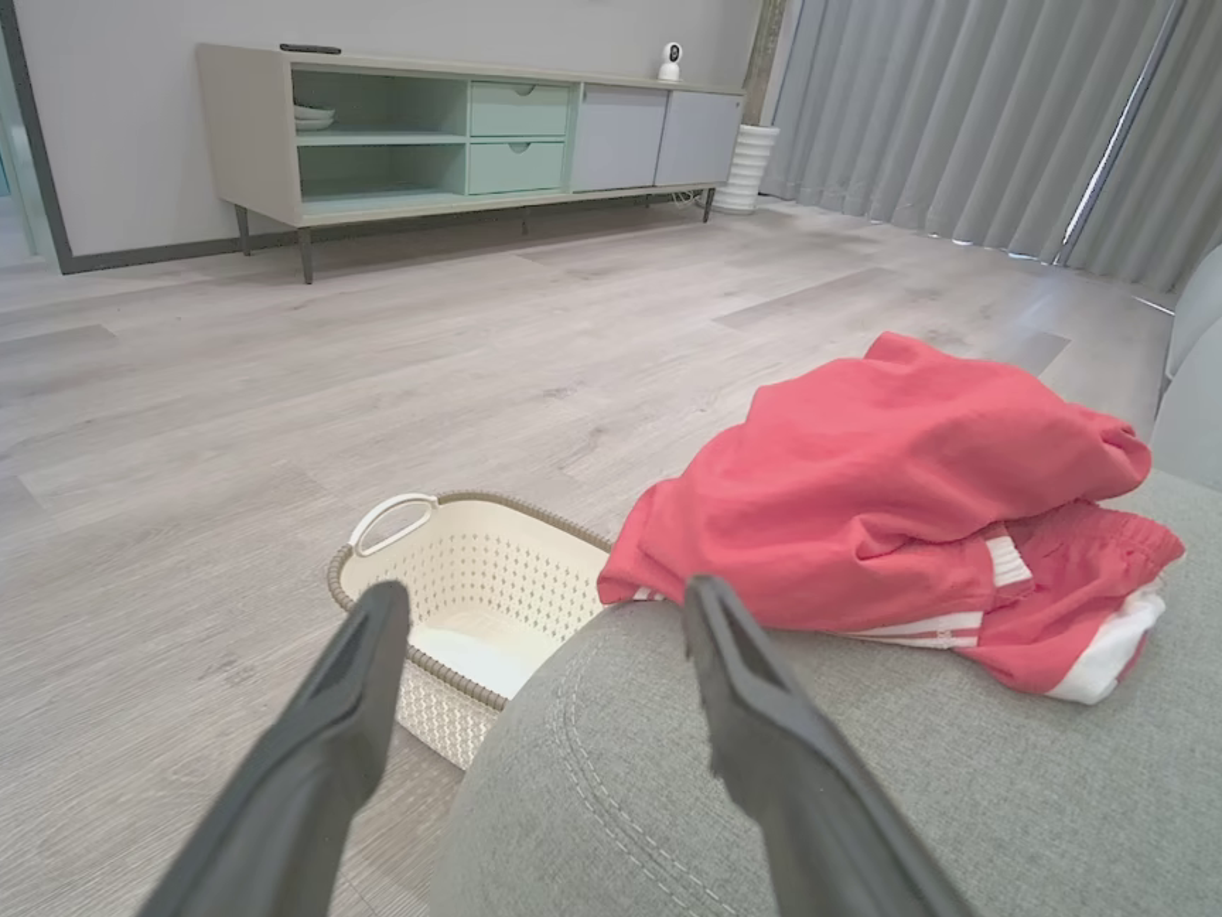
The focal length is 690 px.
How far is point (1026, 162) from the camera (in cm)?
297.6
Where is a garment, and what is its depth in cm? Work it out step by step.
Location: (884, 494)
Opposite edges: (696, 457), (1177, 559)
Size in the image = sqrt((1177 - 696)^2 + (559 - 457)^2) = 492 px
Physical size ≈ 19.7 cm
Distance from the camera = focal length * physical size / size in the image = 690 * 19.7 / 492 = 27.6 cm
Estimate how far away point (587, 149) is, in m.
2.259
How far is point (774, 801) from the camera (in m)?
0.077
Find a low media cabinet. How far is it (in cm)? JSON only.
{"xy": [457, 128], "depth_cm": 189.0}
